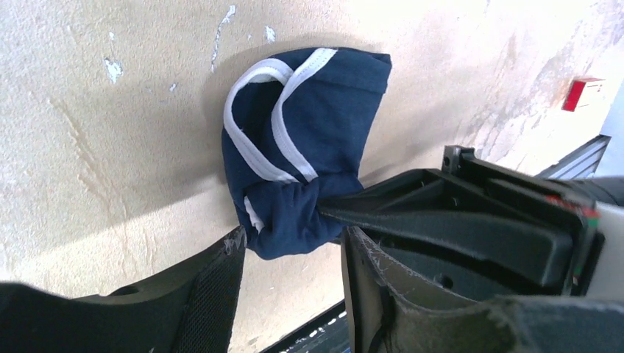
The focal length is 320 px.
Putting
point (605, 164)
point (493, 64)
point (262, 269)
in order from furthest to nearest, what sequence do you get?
point (605, 164) > point (493, 64) > point (262, 269)

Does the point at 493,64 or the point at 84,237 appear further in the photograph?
the point at 493,64

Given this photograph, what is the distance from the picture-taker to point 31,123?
11.7 centimetres

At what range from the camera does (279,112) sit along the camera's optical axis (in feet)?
0.523

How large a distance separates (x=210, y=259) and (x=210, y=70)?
91 millimetres

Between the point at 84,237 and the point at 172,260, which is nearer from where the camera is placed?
the point at 84,237

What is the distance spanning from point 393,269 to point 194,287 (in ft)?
0.183

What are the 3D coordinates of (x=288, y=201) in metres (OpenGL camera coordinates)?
(-0.015, -0.012, -0.169)

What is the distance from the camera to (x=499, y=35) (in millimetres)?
265

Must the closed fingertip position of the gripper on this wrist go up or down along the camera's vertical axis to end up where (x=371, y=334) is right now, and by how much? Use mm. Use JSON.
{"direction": "down", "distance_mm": 18}

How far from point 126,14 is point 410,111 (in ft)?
0.616

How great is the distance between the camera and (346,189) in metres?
0.198

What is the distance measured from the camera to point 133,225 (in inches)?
6.09

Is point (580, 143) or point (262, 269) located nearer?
point (262, 269)

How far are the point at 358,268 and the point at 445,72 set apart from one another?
195 mm

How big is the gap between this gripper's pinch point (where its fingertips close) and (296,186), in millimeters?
36

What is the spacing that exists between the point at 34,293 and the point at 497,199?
0.174m

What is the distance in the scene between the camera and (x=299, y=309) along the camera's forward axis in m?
0.262

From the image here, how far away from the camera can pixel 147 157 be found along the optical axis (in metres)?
0.145

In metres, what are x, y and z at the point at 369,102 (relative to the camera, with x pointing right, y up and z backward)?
(0.031, 0.046, -0.189)

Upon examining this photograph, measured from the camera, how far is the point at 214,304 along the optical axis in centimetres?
9.3

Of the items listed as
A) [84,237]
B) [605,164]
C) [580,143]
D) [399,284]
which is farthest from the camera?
[605,164]

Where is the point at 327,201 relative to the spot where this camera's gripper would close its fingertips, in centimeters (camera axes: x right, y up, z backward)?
(1.4, 1.2, -4.0)

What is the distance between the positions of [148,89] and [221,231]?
88 millimetres

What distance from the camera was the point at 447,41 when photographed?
0.231m

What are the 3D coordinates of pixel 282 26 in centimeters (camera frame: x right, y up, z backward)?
(-1.7, 7.6, -15.7)

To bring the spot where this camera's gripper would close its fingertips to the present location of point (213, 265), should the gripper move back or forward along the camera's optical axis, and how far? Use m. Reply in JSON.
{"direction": "back", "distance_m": 0.054}
